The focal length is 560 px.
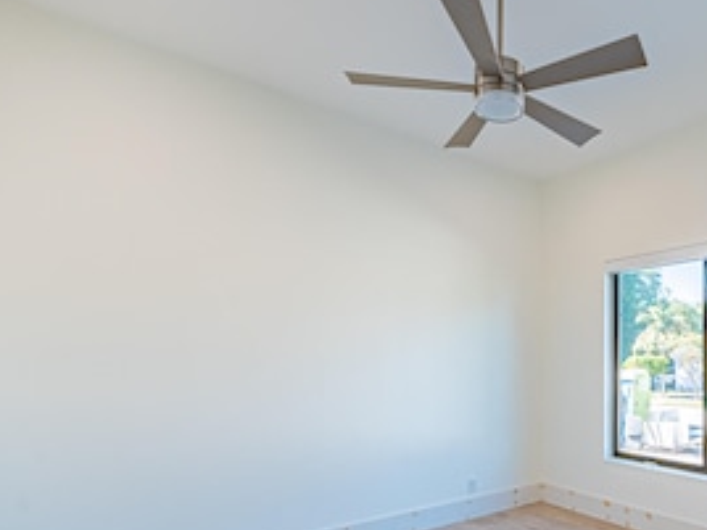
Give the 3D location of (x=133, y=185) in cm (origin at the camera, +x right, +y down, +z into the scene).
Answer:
(-110, -38, 384)

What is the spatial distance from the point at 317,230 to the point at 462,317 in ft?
4.49

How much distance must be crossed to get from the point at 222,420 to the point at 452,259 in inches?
83.0

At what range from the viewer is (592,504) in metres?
4.10

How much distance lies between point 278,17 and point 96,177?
1.33m

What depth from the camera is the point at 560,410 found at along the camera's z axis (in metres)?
4.61

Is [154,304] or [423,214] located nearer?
[154,304]

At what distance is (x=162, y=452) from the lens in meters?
3.64

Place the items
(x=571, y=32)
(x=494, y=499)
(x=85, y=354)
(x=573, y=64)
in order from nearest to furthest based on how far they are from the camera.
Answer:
(x=573, y=64) < (x=571, y=32) < (x=85, y=354) < (x=494, y=499)

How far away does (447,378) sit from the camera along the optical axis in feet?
14.9

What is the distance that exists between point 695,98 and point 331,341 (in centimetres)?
299

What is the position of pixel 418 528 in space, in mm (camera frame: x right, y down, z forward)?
(523, 2067, 4150)

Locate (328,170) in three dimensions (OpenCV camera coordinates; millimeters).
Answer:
(-60, -622, 4339)

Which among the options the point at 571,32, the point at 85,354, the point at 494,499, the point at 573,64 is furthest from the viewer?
the point at 494,499

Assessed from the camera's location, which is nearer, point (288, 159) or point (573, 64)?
point (573, 64)

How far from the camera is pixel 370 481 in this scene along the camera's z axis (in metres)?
4.11

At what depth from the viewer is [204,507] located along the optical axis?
12.1 feet

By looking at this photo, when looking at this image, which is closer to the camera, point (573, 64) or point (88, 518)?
point (573, 64)

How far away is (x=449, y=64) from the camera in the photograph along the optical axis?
3.46 m

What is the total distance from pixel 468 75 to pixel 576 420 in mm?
2899

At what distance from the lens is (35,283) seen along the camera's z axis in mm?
3561

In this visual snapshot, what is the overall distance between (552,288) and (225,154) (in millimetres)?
2832

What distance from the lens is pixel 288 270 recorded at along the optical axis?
4127mm
